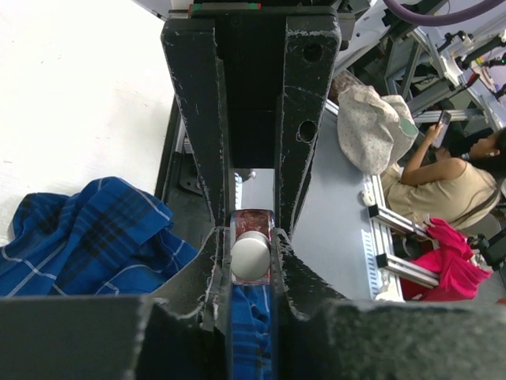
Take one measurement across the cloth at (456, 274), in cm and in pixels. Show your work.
True size ~ 16.3 cm
Edge pixels: (419, 257), (478, 285)
Size in pixels = sqrt((478 - 419)**2 + (285 - 257)**2) = 65 px
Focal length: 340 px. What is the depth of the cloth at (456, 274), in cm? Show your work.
Distance = focal length * true size / size in pixels = 340 * 16.3 / 65 = 85.3 cm
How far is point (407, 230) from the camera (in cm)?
86.6
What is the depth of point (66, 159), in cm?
41.2
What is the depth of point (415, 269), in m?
0.801
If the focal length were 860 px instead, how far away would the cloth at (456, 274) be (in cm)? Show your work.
Distance = focal length * true size / size in pixels = 860 * 16.3 / 65 = 215.7 cm
